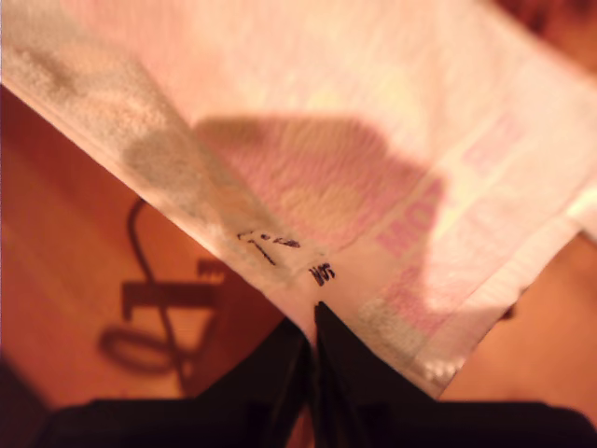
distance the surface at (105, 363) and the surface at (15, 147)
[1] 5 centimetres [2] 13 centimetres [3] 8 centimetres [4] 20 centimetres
2
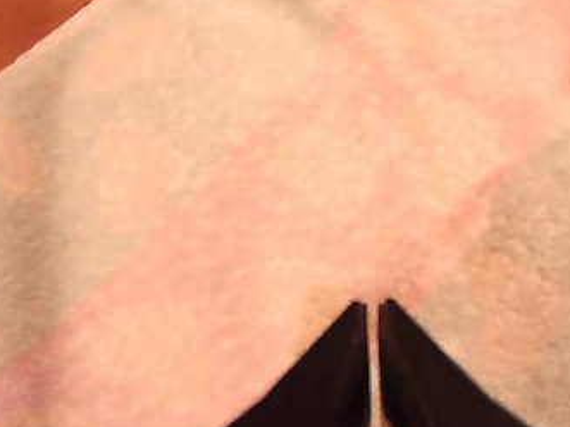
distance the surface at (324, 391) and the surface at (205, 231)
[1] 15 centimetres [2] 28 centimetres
1
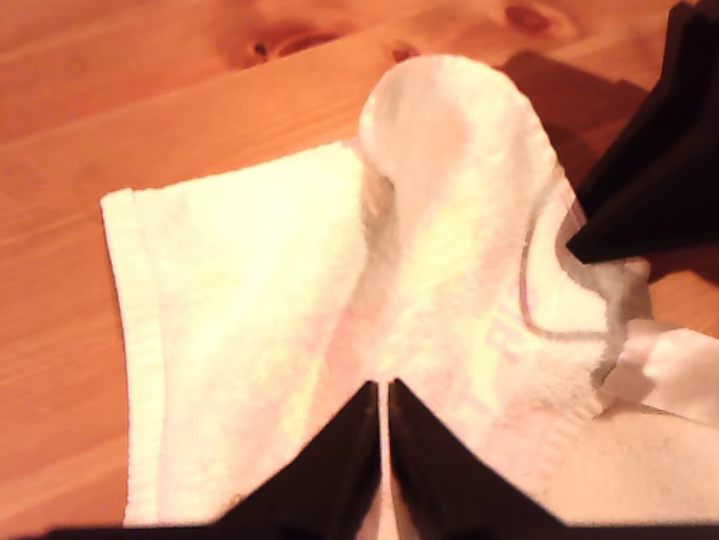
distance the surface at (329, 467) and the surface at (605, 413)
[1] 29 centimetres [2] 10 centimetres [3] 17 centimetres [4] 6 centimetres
3
